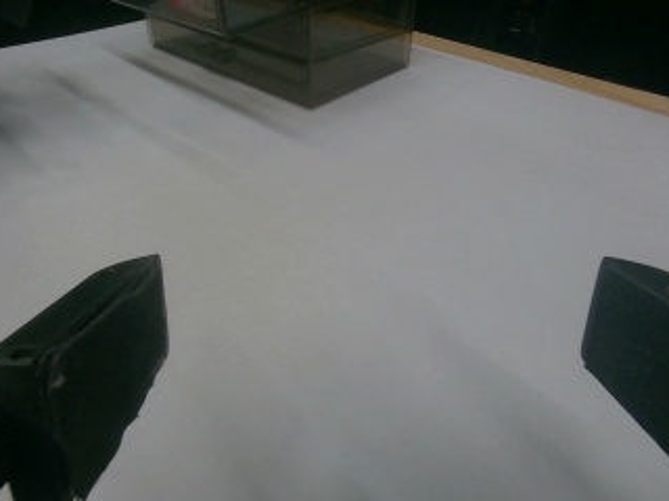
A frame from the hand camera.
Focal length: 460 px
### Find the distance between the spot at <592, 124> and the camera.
It's 333 millimeters away.

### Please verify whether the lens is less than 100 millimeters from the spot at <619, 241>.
No.

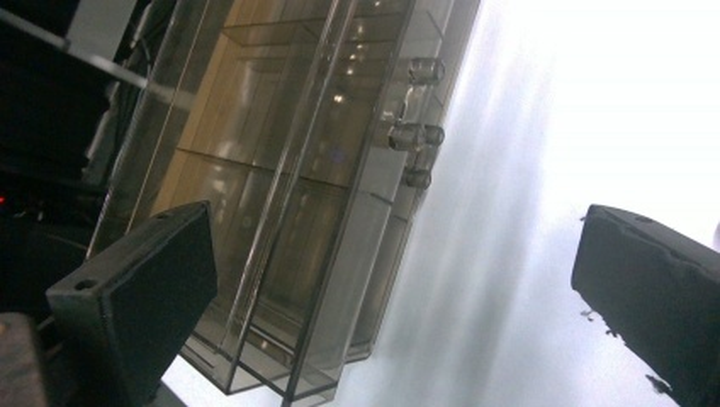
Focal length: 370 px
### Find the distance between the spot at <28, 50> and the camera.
It's 1201 millimeters away.

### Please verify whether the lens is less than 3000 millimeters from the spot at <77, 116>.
Yes.

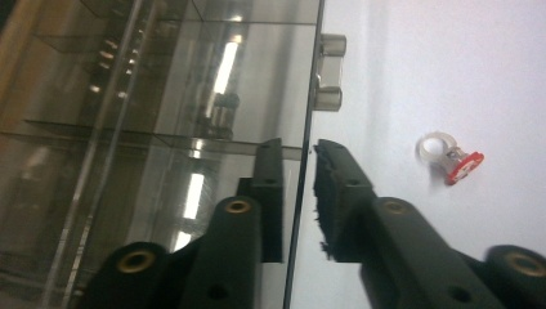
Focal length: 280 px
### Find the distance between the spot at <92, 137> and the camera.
It's 217 millimeters away.

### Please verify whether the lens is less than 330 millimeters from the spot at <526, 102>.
Yes.

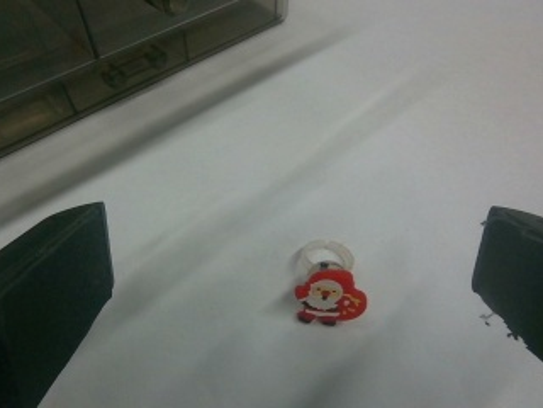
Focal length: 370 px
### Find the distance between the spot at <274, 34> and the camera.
It's 247 millimeters away.

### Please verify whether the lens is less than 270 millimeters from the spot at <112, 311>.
Yes.

